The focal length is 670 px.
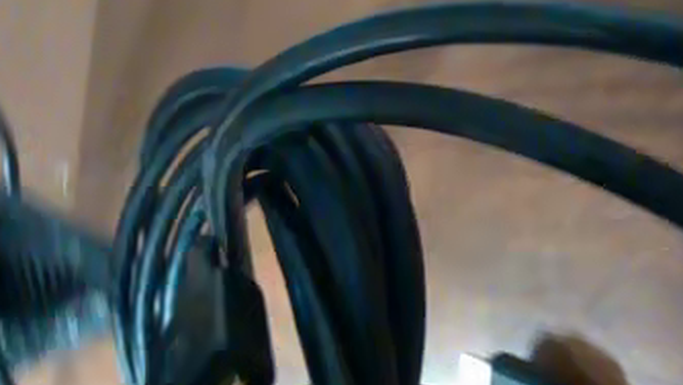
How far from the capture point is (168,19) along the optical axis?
0.596 metres

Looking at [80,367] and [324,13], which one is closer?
[324,13]

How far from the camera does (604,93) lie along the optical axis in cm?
19.8

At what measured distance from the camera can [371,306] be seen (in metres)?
0.095

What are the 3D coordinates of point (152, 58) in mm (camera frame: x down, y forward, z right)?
(-126, 630, -177)

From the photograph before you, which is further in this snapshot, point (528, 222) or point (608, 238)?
point (528, 222)

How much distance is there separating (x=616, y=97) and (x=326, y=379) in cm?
14.5

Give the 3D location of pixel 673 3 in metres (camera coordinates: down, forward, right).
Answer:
(-0.053, 0.181, 0.093)

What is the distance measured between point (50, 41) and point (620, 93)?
0.833 metres

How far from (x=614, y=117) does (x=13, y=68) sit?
82.9cm

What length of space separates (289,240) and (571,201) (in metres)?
0.133

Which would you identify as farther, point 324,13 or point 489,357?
point 324,13

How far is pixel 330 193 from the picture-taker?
9.9 cm

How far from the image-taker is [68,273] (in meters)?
0.197

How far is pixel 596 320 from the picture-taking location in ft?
0.635

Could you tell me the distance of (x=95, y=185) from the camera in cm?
78.4

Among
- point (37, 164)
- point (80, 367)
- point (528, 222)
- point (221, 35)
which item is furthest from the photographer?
point (37, 164)

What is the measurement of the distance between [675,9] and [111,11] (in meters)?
0.739

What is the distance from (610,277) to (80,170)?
78.9 centimetres

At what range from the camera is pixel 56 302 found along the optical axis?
0.654 ft

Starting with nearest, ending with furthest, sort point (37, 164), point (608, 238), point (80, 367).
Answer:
point (608, 238) < point (80, 367) < point (37, 164)

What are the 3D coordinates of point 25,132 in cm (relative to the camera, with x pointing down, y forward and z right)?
(-7.7, 85.6, -39.9)

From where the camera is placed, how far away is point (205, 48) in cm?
50.4
